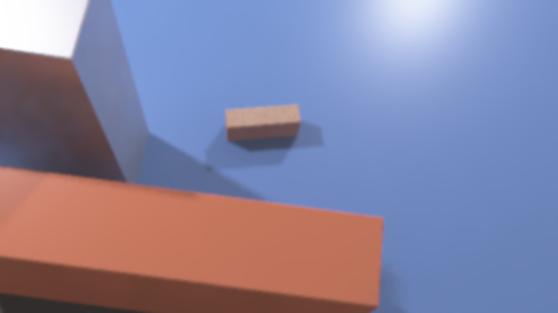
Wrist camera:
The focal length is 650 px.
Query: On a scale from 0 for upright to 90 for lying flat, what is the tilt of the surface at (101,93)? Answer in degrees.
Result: 0°.
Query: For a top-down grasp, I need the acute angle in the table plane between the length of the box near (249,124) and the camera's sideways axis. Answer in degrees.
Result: 6°.
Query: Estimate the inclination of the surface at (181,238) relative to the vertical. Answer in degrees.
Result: 90°.
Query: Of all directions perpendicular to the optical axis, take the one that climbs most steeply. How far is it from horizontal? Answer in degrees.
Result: 22°.
